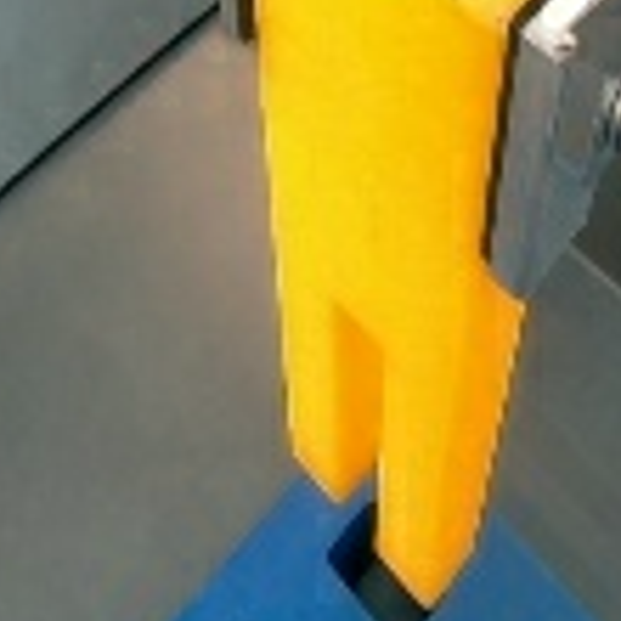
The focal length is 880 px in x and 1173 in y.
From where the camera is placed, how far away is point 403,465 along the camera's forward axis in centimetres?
19.4

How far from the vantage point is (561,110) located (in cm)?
10.7

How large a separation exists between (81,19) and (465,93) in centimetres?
46.7

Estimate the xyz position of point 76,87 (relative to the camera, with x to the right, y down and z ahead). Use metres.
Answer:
(-0.143, -0.102, 0.541)

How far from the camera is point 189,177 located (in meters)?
0.517

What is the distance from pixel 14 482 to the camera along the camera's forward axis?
17.24 inches

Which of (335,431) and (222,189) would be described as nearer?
(335,431)

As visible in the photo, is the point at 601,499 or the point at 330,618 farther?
the point at 601,499

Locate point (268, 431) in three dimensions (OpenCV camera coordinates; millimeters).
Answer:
(-21, 45, 438)

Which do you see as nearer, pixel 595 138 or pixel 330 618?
pixel 595 138

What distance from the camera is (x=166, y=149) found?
1.733ft

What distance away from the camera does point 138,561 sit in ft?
1.360

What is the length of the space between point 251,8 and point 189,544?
295 mm

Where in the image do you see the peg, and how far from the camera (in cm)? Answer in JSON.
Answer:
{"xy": [375, 251], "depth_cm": 15.8}

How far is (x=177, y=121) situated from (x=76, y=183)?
66 millimetres

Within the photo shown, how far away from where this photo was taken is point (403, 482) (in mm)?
199

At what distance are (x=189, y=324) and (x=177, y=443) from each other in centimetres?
5.4

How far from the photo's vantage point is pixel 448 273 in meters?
0.145
